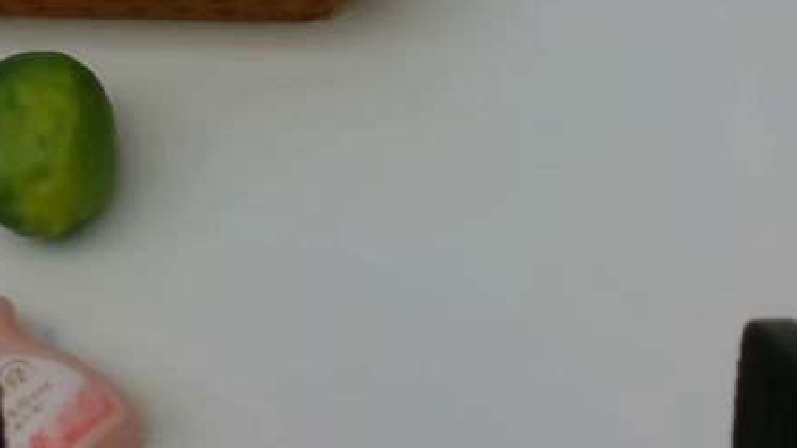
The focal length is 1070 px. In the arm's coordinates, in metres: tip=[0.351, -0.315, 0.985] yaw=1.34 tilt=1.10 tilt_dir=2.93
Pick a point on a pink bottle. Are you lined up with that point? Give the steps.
Pink bottle: at (33, 409)
Going straight down, the gripper lands: below the image
Offset right in the image ≈ -0.108 m
Offset up in the image ≈ 0.099 m
Image right, in the arm's axes = (cos(yaw), sin(yaw)) = (cos(1.34), sin(1.34)) = (0.229, 0.973)
Image up, in the arm's axes = (-sin(yaw), cos(yaw)) = (-0.973, 0.229)
Move = offset right × image right + offset up × image up = -0.108 × (0.229, 0.973) + 0.099 × (-0.973, 0.229) = (-0.121, -0.082) m
New position = tip + move = (0.351, -0.315) + (-0.121, -0.082) = (0.230, -0.397) m
Length of the move = √((-0.121)² + (-0.082)²) = 0.146 m
Lined up (within 0.02 m)? 0.146 ≥ 0.02, so no
